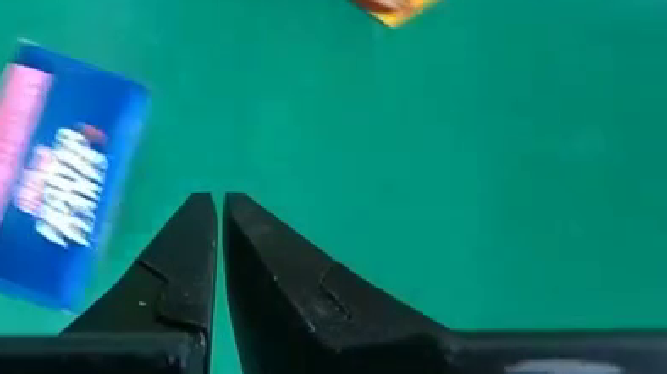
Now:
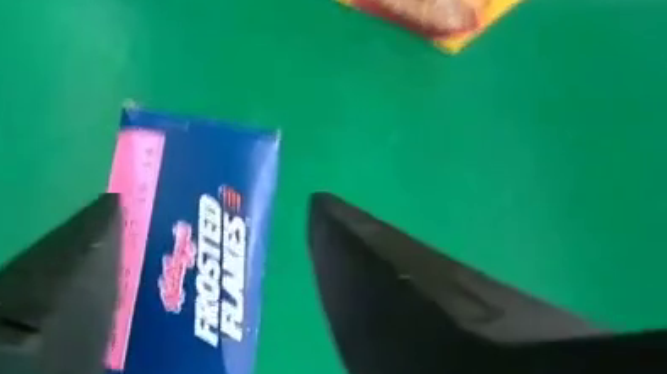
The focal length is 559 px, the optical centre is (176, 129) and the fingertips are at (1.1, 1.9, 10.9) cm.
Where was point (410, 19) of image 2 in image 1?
out of view
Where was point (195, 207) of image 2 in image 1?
[54, 135]
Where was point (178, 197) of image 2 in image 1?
[49, 125]
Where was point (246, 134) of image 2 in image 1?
[123, 84]
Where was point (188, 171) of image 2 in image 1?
[65, 106]
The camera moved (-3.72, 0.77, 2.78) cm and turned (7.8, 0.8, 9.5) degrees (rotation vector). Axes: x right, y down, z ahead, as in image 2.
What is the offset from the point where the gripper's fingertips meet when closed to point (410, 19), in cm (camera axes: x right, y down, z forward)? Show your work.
Match in image 1: out of view, so can't triangulate
Estimated depth ≈ 27.7 cm
Right of the camera = (x − centre x) × depth ÷ focal length = (410 − 176) × 27.7 ÷ 559 = 11.6 cm
Down from the camera = (y − centre y) × depth ÷ focal length = (19 − 129) × 27.7 ÷ 559 = -5.5 cm
From the fingertips = (right, down, depth) − fingertips = (11.6, -5.5, 27.7) − (1.1, 1.9, 10.9) = (10.5, -7.4, 16.8) cm
Between the fingers? no
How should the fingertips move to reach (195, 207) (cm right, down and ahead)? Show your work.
Match in image 1: (54, 135)
Lens distortion: small
Without the rotation = (54, 135) rotated by (-7.8, -0.8, -9.5) degrees = (53, 233)
Shift in x = 53 − 195 = -142 px
Pixels from centre = 53 − 176 = -123 px
Depth = (focal length × move right − pixels from centre × move ahead) ÷ shift = (559 × (-3.72) − (-123) × 2.78) ÷ (-142) = (-2079.48 − (-341.94)) ÷ (-142) = -1737.54 ÷ (-142) = 12.2 cm
Right of the camera = (x − centre x) × depth ÷ focal length = (195 − 176) × 12.2 ÷ 559 = 0.4 cm
Down from the camera = (y − centre y) × depth ÷ focal length = (207 − 129) × 12.2 ÷ 559 = 1.7 cm
From the fingertips = (right, down, depth) − fingertips = (0.4, 1.7, 12.2) − (1.1, 1.9, 10.9) = (-0.7, -0.2, 1.3) cm
Between the fingers? maybe
